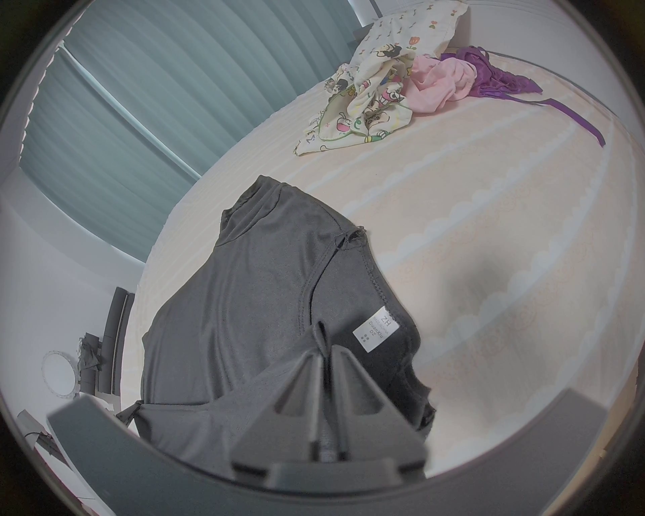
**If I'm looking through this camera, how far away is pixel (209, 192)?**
I'd estimate 578 millimeters.

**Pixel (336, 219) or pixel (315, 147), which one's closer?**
pixel (336, 219)

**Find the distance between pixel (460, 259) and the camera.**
The depth is 113 millimeters.

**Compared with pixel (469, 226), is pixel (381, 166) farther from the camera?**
yes

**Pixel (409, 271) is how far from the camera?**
Around 130 millimeters.

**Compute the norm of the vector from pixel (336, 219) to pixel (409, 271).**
91 millimeters or so.

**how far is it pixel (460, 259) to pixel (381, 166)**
Somewhere around 145 millimeters.

